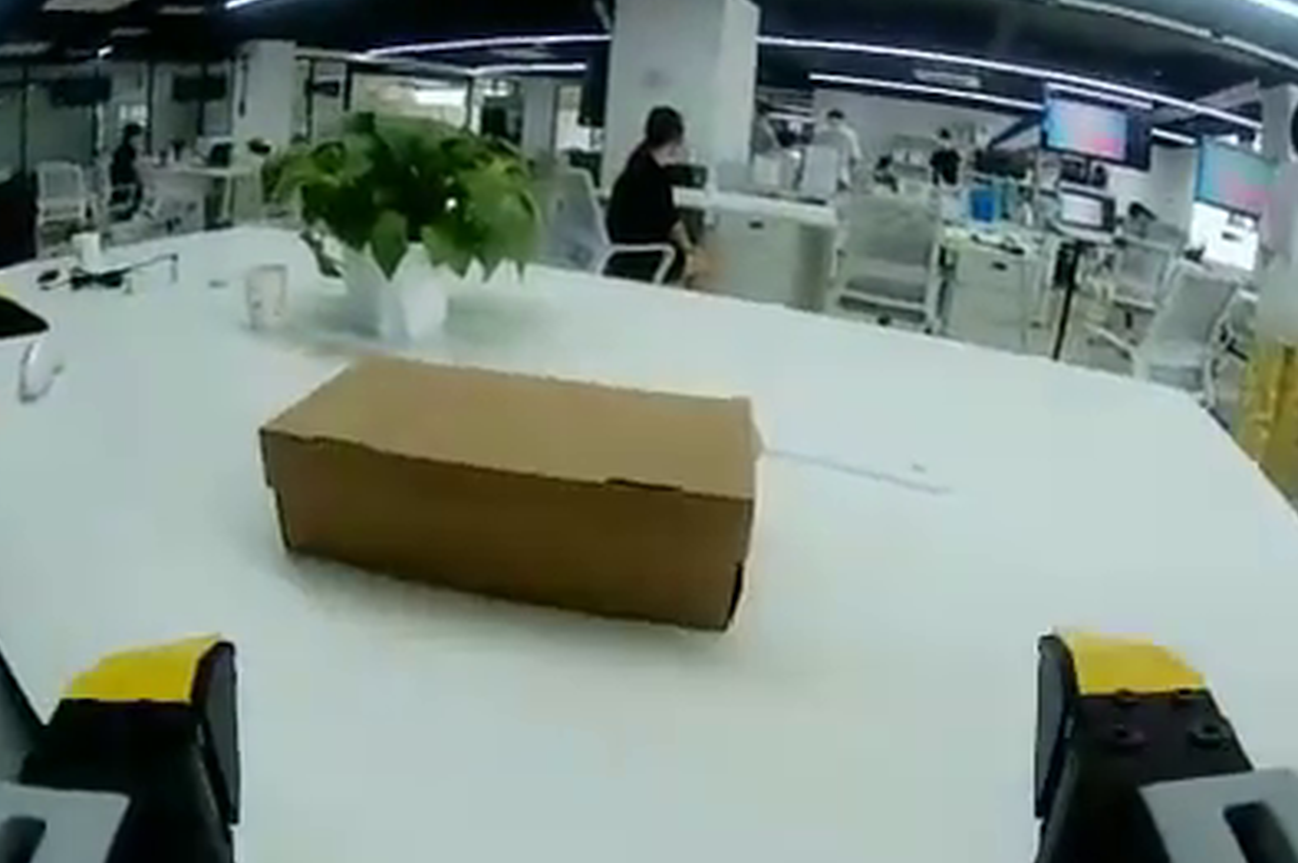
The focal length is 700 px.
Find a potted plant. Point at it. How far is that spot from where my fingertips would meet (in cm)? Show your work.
Where the fingertips would meet: at (685, 628), depth ≈ 12.8 cm
Potted plant: at (423, 199), depth ≈ 81.1 cm
Ahead = object depth − fingertip depth = 81.1 − 12.8 = 68.3 cm
Right of the fingertips ≈ -26.1 cm
Down from the fingertips ≈ -23.3 cm
Distance = √(ahead² + right² + down²) = √(68.3² + (-26.1)² + (-23.3)²) = 76.7 cm
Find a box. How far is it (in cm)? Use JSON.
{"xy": [535, 489], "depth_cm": 36.8}
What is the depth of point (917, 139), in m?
5.703
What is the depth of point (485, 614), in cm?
38.1
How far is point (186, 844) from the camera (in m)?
0.052
